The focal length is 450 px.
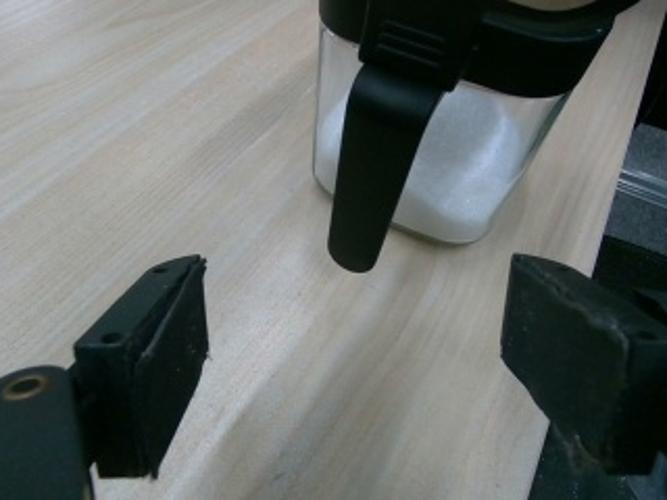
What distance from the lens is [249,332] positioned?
0.468 ft

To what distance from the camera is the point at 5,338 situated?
134 millimetres

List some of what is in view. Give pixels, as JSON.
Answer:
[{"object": "glass jar", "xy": [442, 165]}]

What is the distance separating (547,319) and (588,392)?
0.015m

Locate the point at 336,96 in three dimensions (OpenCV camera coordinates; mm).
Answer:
(1, -48, 141)

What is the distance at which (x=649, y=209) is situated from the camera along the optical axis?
933mm

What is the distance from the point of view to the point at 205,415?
0.127 metres

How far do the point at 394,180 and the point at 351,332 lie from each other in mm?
56

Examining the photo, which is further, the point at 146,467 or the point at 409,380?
the point at 409,380

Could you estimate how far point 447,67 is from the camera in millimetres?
99

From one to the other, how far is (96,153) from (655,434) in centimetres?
19.7

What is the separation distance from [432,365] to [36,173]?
0.540 feet

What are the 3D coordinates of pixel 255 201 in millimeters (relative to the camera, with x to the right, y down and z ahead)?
(-30, -19, 175)

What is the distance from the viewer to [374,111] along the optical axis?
103 millimetres

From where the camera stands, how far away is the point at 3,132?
186 mm

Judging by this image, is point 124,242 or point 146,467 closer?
point 146,467

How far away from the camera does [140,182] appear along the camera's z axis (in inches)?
6.90

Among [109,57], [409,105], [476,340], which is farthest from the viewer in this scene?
[109,57]
